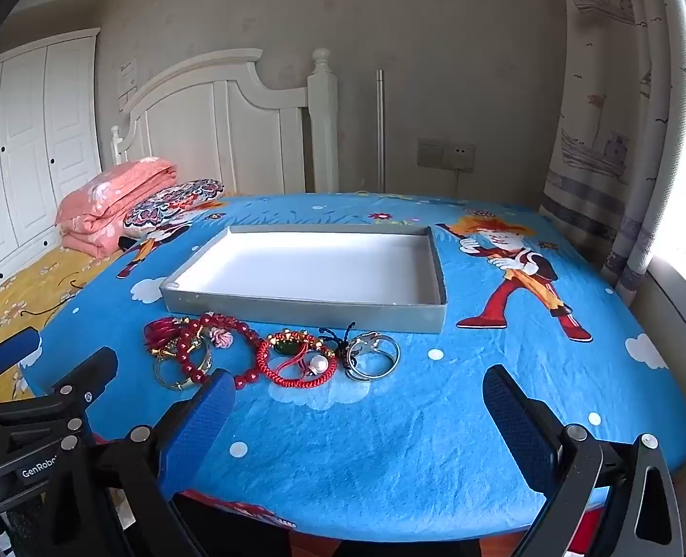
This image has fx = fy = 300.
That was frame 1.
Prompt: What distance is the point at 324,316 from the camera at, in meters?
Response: 0.257

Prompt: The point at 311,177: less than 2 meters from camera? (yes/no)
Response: Yes.

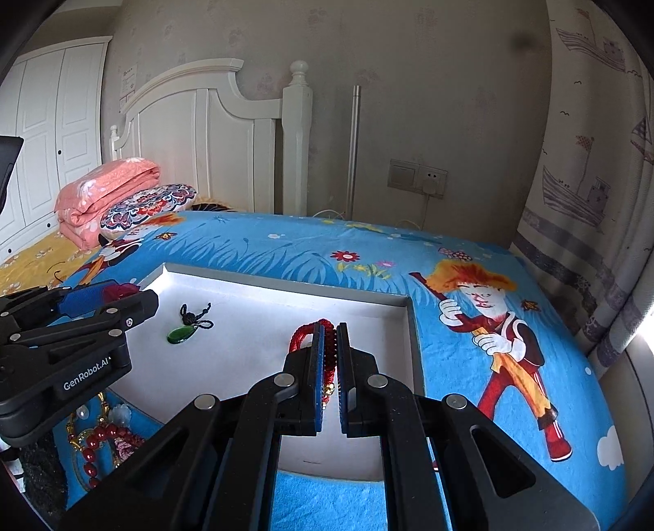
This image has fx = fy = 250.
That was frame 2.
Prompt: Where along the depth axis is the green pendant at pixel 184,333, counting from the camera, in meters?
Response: 0.206

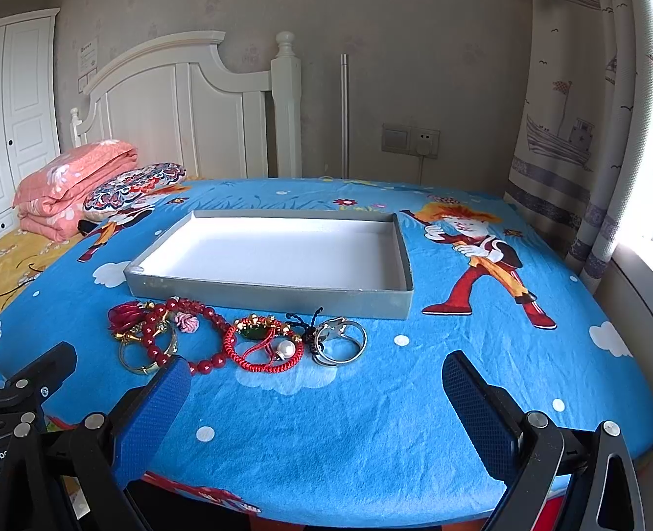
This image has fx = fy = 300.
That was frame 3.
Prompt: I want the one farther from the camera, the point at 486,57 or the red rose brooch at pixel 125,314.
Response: point at 486,57

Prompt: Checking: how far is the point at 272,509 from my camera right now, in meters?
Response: 0.130

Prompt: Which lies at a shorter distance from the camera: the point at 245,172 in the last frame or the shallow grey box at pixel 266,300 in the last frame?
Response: shallow grey box at pixel 266,300 in the last frame

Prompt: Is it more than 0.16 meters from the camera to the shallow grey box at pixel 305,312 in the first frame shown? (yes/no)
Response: Yes.

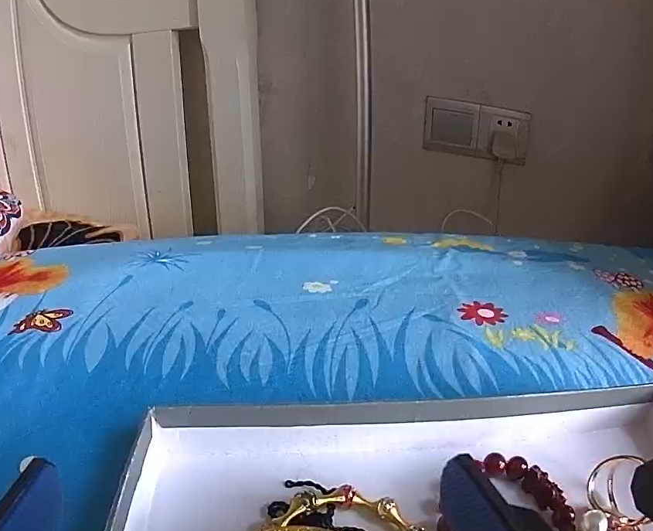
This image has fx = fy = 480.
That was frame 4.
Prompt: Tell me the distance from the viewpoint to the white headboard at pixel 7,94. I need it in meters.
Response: 0.717

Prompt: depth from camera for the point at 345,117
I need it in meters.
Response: 0.742

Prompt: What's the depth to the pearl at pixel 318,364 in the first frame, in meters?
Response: 0.217

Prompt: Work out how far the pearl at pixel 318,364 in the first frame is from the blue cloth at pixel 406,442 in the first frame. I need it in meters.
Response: 0.087

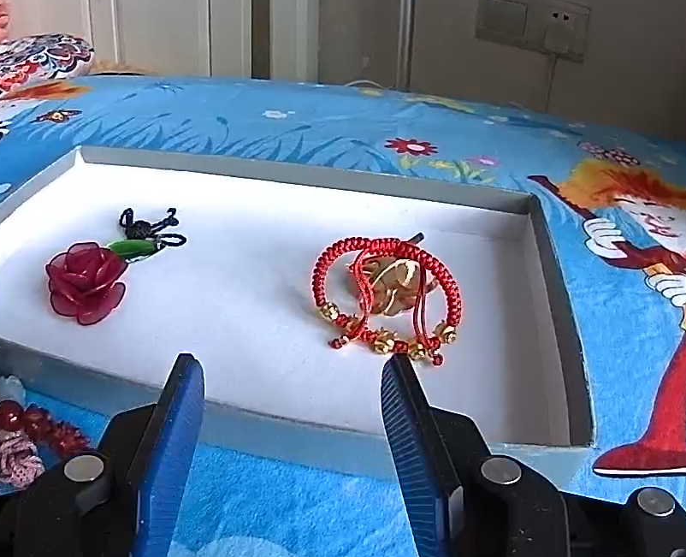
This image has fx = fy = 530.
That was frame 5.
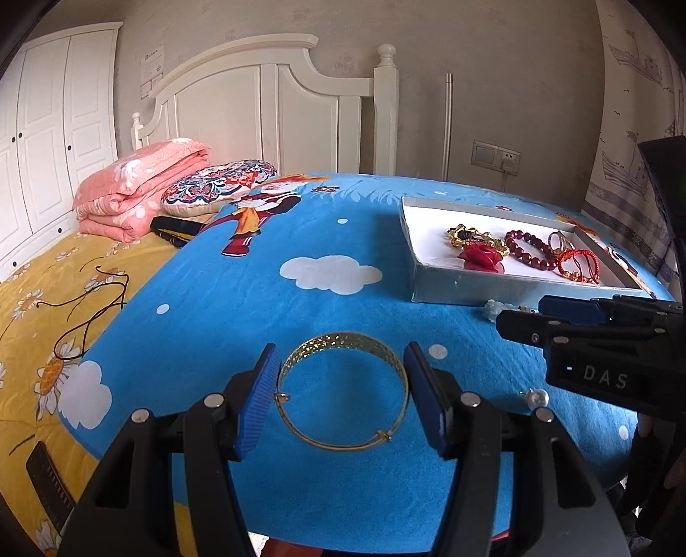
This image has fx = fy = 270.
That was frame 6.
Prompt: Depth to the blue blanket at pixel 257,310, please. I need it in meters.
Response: 0.190

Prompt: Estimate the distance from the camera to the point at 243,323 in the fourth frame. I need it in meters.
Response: 0.321

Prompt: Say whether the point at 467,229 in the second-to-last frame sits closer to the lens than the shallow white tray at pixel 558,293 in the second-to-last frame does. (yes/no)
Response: No.

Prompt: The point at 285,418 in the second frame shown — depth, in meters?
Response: 0.063

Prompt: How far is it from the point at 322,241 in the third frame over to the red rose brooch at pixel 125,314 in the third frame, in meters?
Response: 0.243

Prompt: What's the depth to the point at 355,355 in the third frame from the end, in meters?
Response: 0.294

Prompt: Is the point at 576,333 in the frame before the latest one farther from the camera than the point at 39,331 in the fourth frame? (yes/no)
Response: No.

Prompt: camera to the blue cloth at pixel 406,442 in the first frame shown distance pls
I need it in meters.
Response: 0.165

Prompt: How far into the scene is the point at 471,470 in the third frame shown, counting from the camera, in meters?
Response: 0.138

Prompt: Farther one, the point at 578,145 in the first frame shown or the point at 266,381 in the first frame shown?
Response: point at 578,145 in the first frame shown

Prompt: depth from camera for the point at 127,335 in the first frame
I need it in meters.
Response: 0.263

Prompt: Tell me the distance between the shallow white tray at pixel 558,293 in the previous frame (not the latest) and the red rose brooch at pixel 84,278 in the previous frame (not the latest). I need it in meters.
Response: 0.211

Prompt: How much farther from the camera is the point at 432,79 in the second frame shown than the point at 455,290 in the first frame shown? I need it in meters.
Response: 0.218

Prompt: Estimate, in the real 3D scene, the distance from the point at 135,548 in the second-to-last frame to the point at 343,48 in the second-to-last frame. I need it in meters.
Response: 0.882

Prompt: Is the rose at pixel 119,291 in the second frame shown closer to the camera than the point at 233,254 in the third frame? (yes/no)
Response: Yes.

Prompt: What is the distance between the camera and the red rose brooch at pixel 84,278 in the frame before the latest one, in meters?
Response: 0.218

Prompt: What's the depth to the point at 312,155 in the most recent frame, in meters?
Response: 0.898

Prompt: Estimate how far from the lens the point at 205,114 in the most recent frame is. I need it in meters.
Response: 0.920

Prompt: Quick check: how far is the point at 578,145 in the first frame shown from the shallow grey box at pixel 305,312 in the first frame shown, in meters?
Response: 0.592

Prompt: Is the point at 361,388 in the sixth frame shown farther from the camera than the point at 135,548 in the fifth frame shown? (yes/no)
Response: Yes.

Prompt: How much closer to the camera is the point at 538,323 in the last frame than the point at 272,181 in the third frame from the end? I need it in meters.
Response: 0.687

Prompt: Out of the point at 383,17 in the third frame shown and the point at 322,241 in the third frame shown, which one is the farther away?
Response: point at 383,17 in the third frame shown

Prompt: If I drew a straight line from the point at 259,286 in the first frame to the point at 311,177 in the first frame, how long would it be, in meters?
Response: 0.758

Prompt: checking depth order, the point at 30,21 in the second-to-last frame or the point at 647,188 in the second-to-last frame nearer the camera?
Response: point at 647,188 in the second-to-last frame

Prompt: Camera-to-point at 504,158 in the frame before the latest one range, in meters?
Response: 0.403

